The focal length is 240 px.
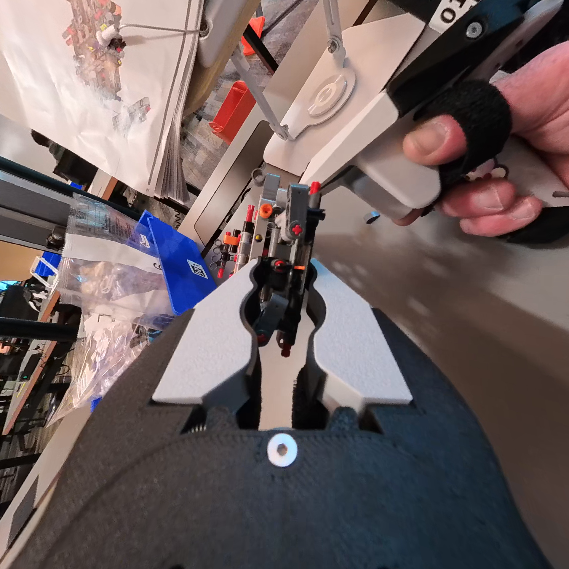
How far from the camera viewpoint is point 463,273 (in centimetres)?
18.7

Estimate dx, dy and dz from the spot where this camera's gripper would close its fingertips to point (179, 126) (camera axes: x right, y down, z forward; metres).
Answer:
(-0.101, -0.137, 0.078)

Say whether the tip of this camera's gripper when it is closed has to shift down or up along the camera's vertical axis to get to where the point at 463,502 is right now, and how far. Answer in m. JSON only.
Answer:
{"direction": "down", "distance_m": 0.054}

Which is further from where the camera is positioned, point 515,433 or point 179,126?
point 179,126

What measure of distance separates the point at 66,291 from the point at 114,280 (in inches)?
2.06

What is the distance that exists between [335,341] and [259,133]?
489mm

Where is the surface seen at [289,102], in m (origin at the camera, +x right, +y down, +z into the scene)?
(0.009, -0.318, 0.418)

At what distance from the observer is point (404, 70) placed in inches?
4.27

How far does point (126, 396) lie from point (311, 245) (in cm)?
9.0

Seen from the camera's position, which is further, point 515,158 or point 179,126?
point 179,126

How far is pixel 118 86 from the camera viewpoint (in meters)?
0.224

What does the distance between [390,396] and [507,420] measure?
154mm

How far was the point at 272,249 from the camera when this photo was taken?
123 millimetres

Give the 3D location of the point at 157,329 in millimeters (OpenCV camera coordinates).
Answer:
(-181, 65, 339)

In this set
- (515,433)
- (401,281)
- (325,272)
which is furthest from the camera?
(401,281)

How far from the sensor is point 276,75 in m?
0.475

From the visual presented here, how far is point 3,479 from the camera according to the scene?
3119 millimetres

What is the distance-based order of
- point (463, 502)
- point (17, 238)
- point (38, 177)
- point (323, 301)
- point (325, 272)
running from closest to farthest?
1. point (463, 502)
2. point (323, 301)
3. point (325, 272)
4. point (38, 177)
5. point (17, 238)

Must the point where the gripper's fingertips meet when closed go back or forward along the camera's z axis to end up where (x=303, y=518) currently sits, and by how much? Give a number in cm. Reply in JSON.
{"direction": "back", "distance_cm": 11.1}

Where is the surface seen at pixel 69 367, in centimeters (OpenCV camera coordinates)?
(-242.7, 93.4, 269.1)

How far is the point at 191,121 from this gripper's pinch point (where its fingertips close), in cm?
401.8

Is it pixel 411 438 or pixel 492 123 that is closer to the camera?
pixel 411 438

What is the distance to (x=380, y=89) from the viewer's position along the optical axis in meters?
0.289

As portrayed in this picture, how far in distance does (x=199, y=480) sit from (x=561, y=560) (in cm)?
20.9

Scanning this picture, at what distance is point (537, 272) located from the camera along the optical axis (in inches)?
6.33

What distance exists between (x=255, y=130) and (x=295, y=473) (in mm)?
544

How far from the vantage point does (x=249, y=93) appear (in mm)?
1794
